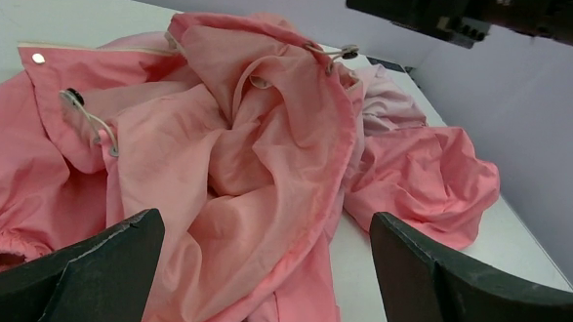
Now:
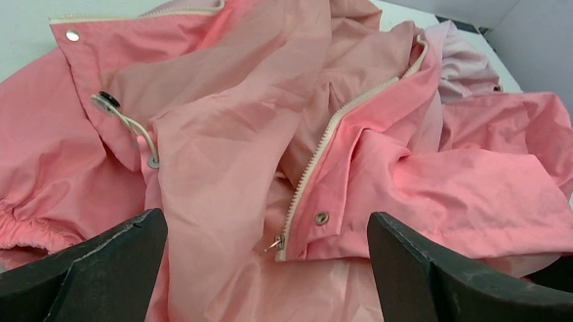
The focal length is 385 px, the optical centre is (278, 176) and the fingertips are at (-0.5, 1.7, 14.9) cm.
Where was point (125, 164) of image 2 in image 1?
[84, 170]
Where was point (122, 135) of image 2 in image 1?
[81, 148]
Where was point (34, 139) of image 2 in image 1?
[7, 155]
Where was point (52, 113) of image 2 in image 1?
[18, 132]
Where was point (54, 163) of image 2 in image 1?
[25, 178]
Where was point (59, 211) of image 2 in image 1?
[32, 222]
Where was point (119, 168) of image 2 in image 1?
[80, 186]
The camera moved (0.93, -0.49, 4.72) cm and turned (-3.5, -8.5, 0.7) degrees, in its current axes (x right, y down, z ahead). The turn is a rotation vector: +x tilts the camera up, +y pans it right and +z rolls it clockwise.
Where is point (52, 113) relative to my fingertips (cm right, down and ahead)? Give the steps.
Same point in image 1: (18, 132)
Lens distortion: small
With the camera's turn undone = (18, 132) rotated by (3.5, 8.5, -0.7) degrees = (92, 115)
Disparity in x = 92 - 52 = 40 px
Pixels from centre = 92 - 278 = -186 px
Depth = (focal length * move right - pixels from centre * move ahead) / disparity = (385 * 0.93 - (-186) * 4.72) / 40 = (358.05 - (-877.92)) / 40 = 1235.97 / 40 = 30.9 cm
Right of the camera ~ -18.4 cm
Down from the camera ~ -5.1 cm
Offset = (right, down, depth) - fingertips = (-18.4, -5.1, 30.9) - (-0.5, 1.7, 14.9) = (-17.9, -6.8, 16.0) cm
Between the fingers? no
